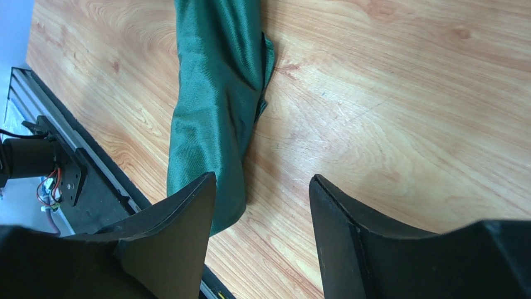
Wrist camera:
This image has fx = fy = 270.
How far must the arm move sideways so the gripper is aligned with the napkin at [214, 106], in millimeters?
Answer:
I'd say 36 millimeters left.
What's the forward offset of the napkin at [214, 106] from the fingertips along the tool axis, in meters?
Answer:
That'd be 0.08 meters.
